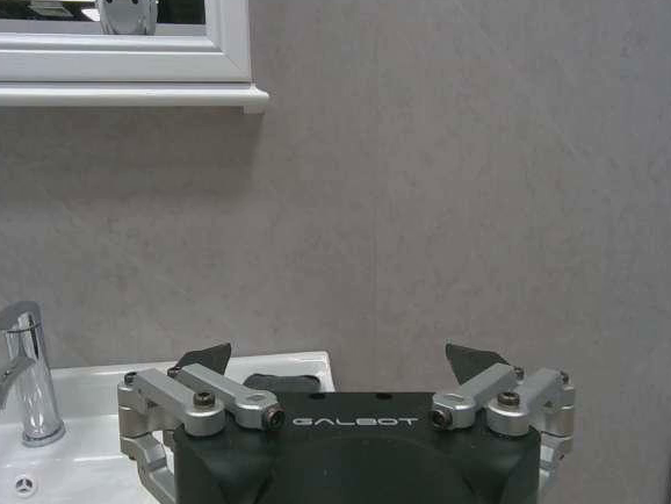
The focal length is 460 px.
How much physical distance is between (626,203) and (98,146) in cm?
78.8

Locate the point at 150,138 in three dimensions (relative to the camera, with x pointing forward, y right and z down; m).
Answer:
(0.592, -0.248, -0.151)

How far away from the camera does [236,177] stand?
62.3cm

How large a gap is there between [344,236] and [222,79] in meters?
0.277

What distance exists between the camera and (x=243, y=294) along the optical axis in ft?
2.175

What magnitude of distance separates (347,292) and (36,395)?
17.27 inches

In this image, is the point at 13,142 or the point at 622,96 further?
the point at 622,96

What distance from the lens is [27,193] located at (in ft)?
1.893

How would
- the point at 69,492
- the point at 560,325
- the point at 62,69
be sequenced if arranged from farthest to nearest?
the point at 560,325 > the point at 69,492 > the point at 62,69

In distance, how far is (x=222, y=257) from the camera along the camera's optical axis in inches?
25.37

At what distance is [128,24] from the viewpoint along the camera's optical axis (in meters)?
0.507

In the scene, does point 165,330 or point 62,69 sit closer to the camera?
point 62,69

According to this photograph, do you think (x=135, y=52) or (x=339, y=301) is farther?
(x=339, y=301)

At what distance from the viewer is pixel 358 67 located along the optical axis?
617mm

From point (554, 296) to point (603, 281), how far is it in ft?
0.280

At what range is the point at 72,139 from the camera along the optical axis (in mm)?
574

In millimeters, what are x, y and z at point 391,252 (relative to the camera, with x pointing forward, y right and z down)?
(689, 84, 1)

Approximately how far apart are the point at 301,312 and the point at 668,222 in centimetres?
60.7

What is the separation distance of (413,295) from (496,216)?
174mm

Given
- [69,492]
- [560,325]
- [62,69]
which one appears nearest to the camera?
[62,69]

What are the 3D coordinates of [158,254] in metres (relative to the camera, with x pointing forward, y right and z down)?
(0.627, -0.250, 0.004)

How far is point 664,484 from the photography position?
0.872 metres

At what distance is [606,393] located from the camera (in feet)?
2.644
